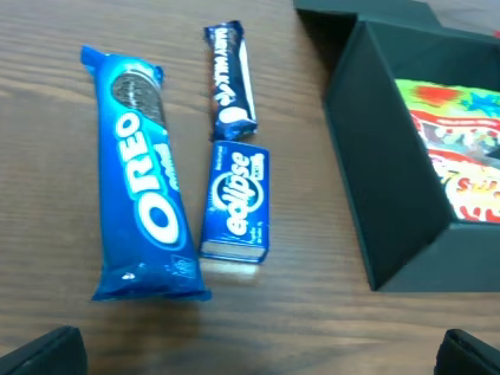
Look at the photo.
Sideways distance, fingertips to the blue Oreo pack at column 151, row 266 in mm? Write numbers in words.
Left: fifty millimetres.

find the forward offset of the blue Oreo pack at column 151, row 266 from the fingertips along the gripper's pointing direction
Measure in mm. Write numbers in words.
Eighty millimetres.

